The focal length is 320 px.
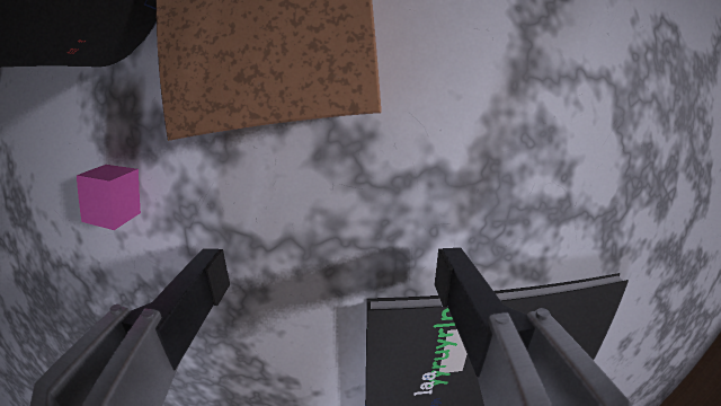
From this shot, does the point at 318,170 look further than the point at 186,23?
Yes

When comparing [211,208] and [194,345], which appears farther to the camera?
[194,345]

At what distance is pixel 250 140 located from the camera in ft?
0.44

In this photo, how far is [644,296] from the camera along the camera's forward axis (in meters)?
0.18

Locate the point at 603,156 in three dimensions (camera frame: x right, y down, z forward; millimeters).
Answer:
(134, -26, 142)

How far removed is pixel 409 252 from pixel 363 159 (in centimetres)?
5.1

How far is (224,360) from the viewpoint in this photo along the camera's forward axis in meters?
0.18

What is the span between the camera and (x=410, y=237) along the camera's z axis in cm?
15.2

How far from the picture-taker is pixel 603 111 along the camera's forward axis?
5.28 inches

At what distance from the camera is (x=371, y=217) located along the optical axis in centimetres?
14.8

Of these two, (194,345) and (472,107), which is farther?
(194,345)

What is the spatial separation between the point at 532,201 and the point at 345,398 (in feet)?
0.56

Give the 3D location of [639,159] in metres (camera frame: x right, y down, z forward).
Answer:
(0.169, -0.026, 0.143)

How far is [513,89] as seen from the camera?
131 mm

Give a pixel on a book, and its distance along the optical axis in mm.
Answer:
(434, 350), 163 mm

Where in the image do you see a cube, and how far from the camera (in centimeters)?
(108, 195), 11.6 centimeters

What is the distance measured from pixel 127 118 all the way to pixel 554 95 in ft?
0.69

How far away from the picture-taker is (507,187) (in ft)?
0.48

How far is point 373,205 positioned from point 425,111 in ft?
0.16
